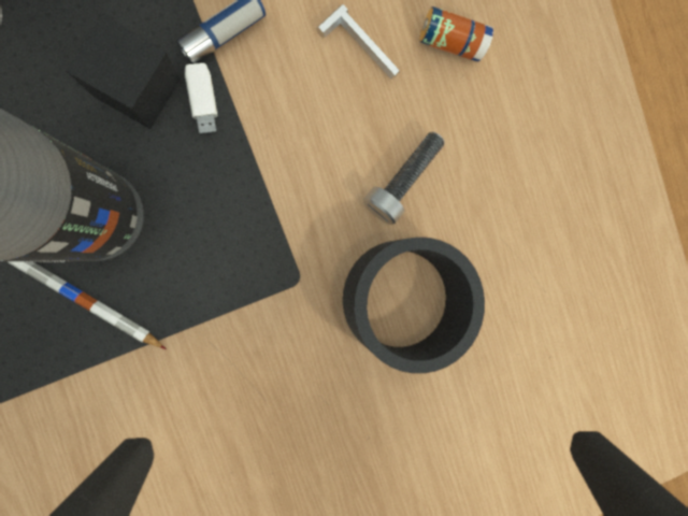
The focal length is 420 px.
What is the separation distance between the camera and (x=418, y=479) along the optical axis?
0.337 meters

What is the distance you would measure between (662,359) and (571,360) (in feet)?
0.299

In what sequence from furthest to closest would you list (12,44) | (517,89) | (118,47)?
(517,89) → (12,44) → (118,47)

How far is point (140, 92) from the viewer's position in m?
0.261

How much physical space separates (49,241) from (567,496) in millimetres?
421

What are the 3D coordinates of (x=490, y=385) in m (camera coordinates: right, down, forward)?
(0.121, 0.105, 0.348)

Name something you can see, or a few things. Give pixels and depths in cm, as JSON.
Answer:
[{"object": "hex key", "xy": [358, 36], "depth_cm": 32.2}, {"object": "battery", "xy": [220, 29], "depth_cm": 29.3}, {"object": "bottle", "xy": [60, 201], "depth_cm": 18.4}, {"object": "pencil", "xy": [87, 302], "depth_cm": 28.7}, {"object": "bolt", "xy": [405, 177], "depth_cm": 31.4}, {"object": "USB stick", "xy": [201, 97], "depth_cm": 29.8}]

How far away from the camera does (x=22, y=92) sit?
28.8cm

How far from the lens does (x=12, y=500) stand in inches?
11.32

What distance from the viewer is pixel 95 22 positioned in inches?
11.64

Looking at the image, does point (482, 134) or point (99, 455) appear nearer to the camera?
point (99, 455)

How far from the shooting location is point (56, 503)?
0.958ft

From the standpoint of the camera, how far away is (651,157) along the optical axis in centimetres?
37.5

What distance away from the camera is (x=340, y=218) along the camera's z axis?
0.327 m

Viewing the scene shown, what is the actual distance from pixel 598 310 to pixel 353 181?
9.46 inches

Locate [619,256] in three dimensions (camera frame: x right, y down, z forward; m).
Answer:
(0.241, -0.001, 0.369)

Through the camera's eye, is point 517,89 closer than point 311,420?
No

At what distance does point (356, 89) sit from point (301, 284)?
158mm
